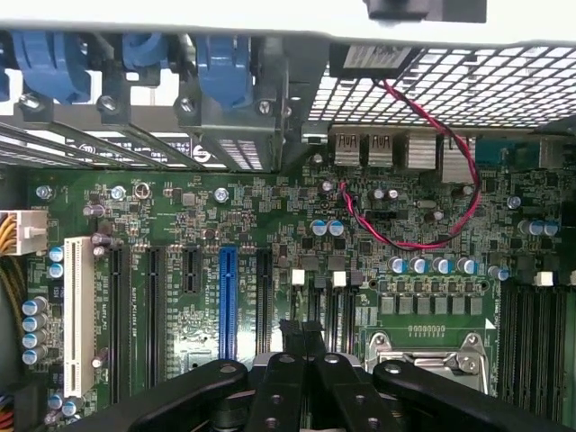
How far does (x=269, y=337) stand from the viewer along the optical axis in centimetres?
20.5

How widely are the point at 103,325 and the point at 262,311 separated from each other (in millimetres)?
92

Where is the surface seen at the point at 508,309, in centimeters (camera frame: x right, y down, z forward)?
(12.9, 5.2, 20.4)

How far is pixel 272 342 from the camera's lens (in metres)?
0.205

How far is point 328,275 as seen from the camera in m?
0.205

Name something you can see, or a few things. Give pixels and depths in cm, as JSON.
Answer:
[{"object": "motherboard", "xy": [269, 225], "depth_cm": 20.5}]

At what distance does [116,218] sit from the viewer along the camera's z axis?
202 mm

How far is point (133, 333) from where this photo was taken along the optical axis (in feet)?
0.665

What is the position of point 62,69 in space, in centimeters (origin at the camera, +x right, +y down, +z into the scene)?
(-5.2, -3.5, 8.0)

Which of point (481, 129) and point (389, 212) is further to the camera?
point (389, 212)

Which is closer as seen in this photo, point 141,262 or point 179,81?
point 179,81

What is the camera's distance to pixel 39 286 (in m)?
0.201

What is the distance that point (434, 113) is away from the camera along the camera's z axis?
0.150 meters

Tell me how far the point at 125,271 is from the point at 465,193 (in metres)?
0.197

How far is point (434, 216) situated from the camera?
0.196 m

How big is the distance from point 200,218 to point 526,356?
210 millimetres

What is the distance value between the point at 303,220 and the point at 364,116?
71 mm

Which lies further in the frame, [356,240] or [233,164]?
[356,240]
